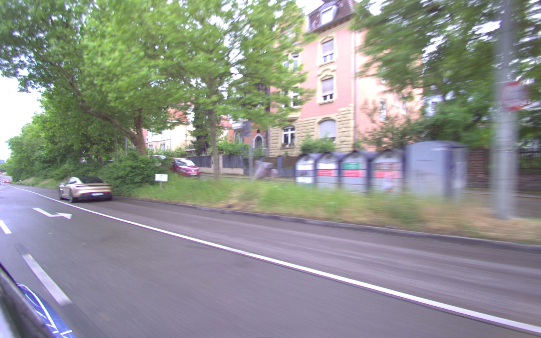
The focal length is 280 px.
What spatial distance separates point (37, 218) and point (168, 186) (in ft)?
23.1

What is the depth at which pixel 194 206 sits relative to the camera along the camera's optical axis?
37.8ft

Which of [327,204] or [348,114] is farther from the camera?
[348,114]

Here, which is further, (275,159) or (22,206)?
(275,159)

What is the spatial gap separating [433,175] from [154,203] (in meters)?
12.0

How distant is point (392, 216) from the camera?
260 inches

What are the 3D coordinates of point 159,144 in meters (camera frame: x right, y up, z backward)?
(-20.14, 4.37, -53.09)

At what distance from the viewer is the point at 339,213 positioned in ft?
24.4

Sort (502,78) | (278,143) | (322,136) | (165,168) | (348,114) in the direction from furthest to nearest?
(278,143) > (322,136) > (348,114) > (165,168) > (502,78)

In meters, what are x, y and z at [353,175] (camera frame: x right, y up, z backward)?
(2.85, -0.25, -9.17)

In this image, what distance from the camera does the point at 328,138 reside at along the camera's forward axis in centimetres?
2029

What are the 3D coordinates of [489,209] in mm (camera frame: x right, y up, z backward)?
(4588, -827, -5774)

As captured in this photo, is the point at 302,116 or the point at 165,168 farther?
the point at 302,116

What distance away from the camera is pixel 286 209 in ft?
28.0

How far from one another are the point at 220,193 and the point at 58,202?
33.4 feet

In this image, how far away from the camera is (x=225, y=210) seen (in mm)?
10099

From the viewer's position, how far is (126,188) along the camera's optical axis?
55.5 ft

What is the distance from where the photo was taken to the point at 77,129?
26368 millimetres

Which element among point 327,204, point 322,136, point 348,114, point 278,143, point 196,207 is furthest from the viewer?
point 278,143

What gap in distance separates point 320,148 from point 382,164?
11.9 metres

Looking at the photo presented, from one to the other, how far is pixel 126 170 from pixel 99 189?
2.97 meters

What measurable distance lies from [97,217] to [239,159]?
1815 centimetres

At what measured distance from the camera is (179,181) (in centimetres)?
1550
